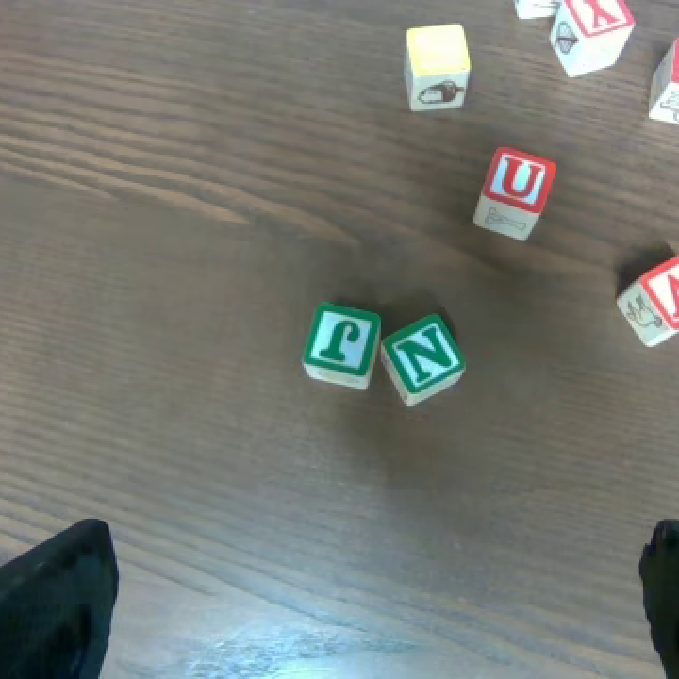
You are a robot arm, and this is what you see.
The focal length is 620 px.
Q: Ignore everything else; how wide is the green cube near (421, 357)? (in centimetres)
A: approximately 3.2cm
Q: Of the yellow block near (438, 53) and the green cube near (421, 357), which has the smaller depth?
A: the green cube
